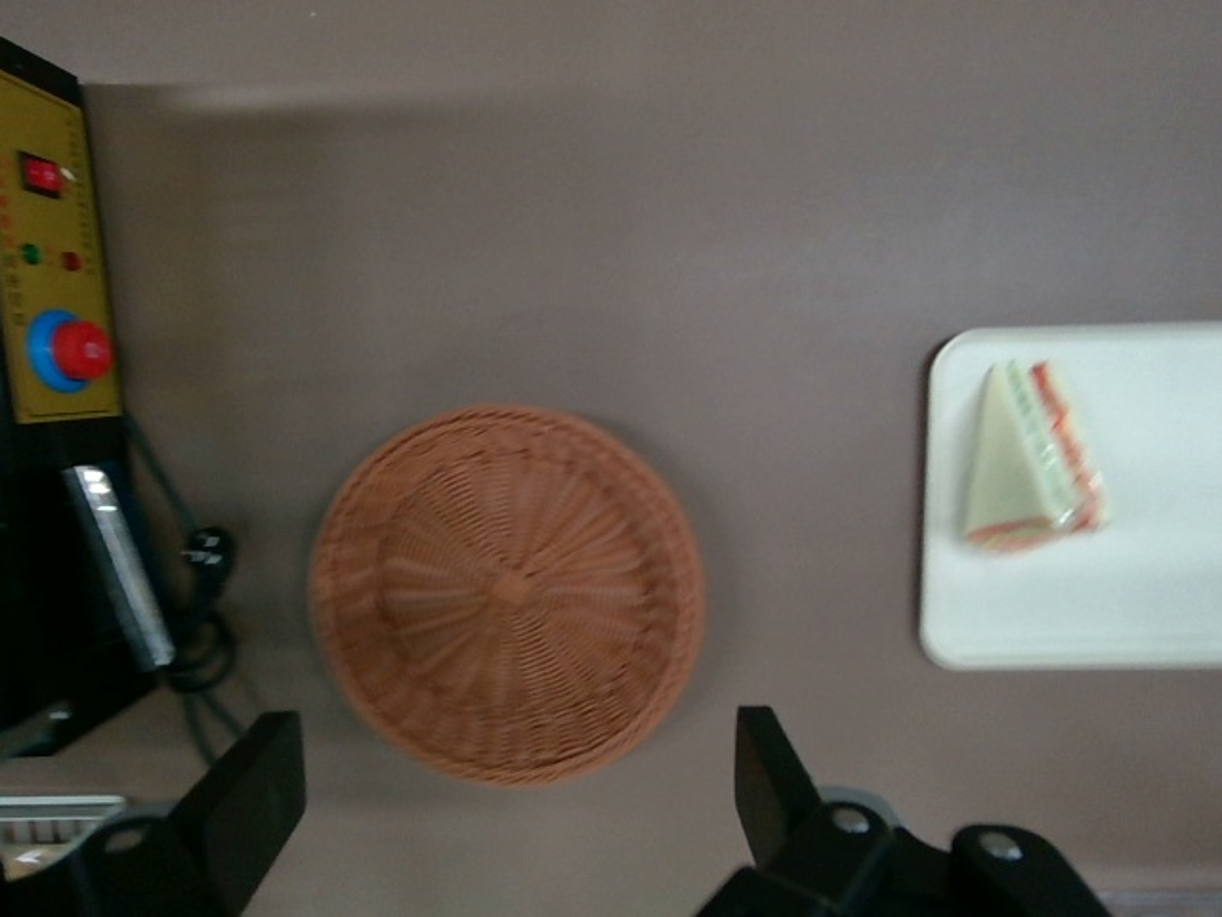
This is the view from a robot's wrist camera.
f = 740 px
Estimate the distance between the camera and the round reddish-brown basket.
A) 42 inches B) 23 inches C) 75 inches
B
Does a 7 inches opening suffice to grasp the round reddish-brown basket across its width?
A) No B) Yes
A
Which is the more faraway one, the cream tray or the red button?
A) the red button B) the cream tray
B
